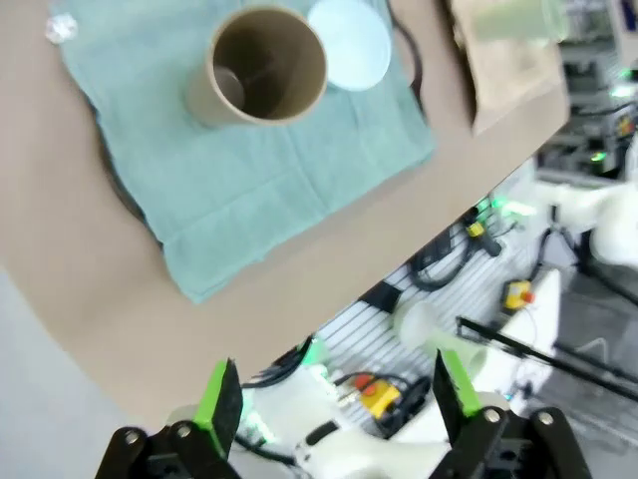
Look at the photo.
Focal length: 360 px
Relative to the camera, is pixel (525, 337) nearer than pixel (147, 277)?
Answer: no
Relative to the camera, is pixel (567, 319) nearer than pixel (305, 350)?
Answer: no
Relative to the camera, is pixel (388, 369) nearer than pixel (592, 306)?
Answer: yes
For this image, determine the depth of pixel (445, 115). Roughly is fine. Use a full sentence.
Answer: Seen from the camera, pixel (445, 115) lies at a depth of 53 cm.
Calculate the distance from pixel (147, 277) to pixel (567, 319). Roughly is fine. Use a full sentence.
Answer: In the real scene, pixel (147, 277) and pixel (567, 319) are separated by 373 cm, point to point.
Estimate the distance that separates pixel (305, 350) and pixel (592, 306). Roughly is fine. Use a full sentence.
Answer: Between pixel (305, 350) and pixel (592, 306), the distance is 347 cm.
